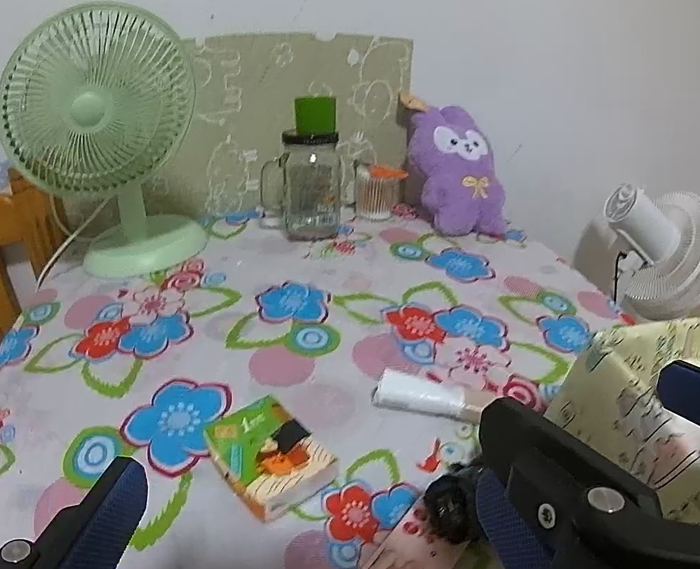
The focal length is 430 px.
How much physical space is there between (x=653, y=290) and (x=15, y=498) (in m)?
0.993

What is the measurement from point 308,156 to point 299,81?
0.174m

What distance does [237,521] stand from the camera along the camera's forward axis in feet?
0.712

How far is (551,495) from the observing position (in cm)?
6.4

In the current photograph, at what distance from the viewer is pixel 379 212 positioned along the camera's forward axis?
0.663 metres

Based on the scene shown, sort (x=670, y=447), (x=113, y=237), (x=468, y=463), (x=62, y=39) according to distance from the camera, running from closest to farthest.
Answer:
(x=670, y=447) < (x=468, y=463) < (x=62, y=39) < (x=113, y=237)

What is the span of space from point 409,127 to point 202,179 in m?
0.340

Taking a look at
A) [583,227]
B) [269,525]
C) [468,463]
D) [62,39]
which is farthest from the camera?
[583,227]

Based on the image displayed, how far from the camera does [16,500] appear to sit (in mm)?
199

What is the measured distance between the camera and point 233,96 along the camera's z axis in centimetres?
59.3

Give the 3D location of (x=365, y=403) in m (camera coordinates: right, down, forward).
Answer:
(0.012, 0.088, 0.313)

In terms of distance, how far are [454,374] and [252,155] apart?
469 millimetres

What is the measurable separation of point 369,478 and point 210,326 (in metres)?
0.219

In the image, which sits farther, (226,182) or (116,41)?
(226,182)

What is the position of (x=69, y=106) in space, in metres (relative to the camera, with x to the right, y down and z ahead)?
(-0.265, -0.185, 0.331)

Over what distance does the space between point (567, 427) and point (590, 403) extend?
1.15 inches

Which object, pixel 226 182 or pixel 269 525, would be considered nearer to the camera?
pixel 269 525

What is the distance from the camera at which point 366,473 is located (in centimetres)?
25.6

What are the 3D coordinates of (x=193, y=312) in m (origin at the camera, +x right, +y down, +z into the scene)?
(-0.157, 0.026, 0.414)

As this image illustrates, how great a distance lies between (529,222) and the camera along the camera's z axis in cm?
83.3

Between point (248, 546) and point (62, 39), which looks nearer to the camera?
point (248, 546)

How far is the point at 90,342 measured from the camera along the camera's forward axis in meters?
0.362

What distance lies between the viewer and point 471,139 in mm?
632
